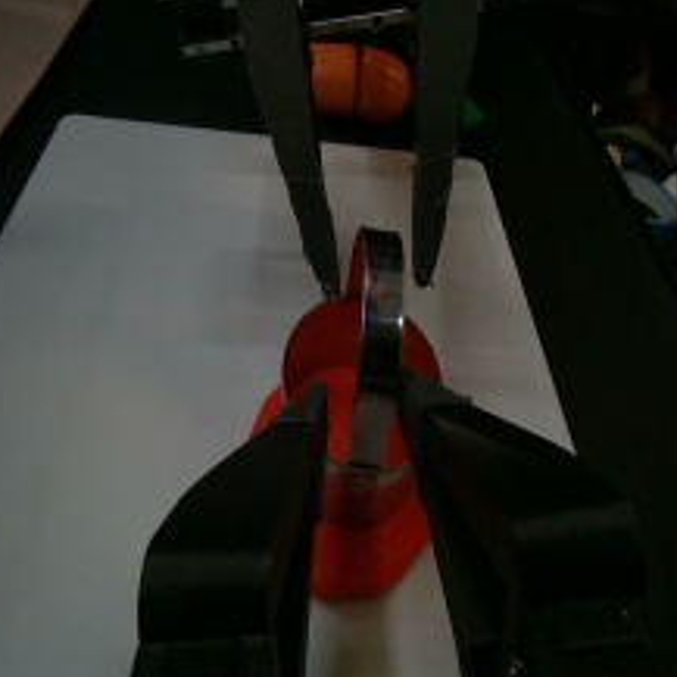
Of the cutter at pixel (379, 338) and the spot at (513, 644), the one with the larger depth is the cutter at pixel (379, 338).
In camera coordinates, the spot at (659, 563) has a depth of 0.197m.
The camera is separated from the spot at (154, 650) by 0.071m.
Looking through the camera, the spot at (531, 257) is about 0.289m away.
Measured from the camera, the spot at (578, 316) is 0.267m away.
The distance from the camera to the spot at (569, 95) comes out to 0.413m.
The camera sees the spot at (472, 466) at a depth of 0.089m.
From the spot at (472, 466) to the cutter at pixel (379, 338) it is 0.046m.
